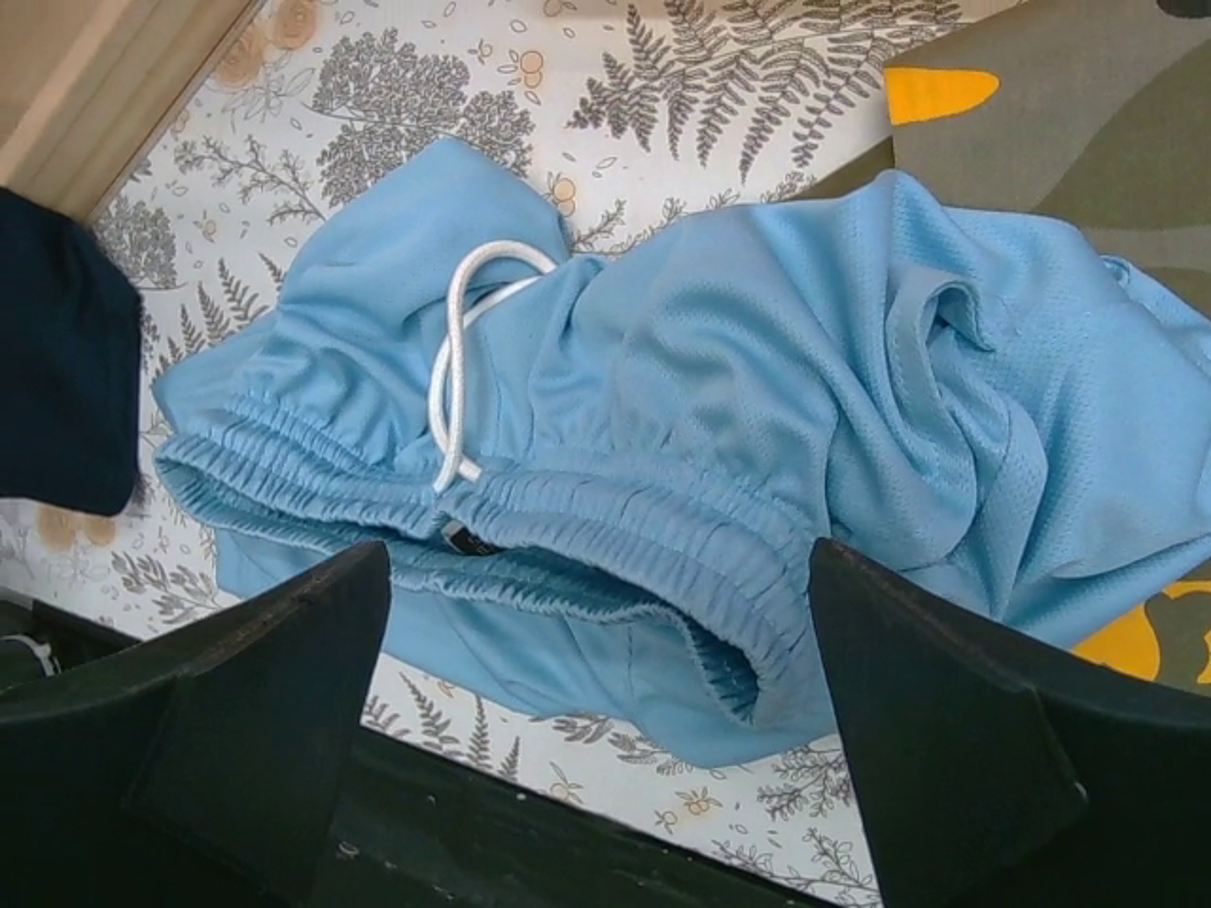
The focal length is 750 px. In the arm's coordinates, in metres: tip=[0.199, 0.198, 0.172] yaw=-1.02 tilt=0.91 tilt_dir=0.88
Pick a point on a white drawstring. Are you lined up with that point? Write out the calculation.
White drawstring: at (456, 464)
Where the gripper would land if it went straight down: (685, 525)
Gap right in the picture ~ -0.106 m
Gap up in the picture ~ 0.015 m
Picture right, in the arm's axes = (cos(yaw), sin(yaw)) = (cos(-1.02), sin(-1.02)) = (0.523, -0.852)
Picture up, in the arm's axes = (-sin(yaw), cos(yaw)) = (0.852, 0.523)
Move = gap right * picture right + gap up * picture up = -0.106 * (0.523, -0.852) + 0.015 * (0.852, 0.523) = (-0.043, 0.098) m
Goal = tip + move = (0.199, 0.198) + (-0.043, 0.098) = (0.156, 0.296) m
Length of the move = sqrt((-0.043)**2 + 0.098**2) = 0.107 m
Lined up (within 0.02 m)? 0.107 >= 0.02, so no
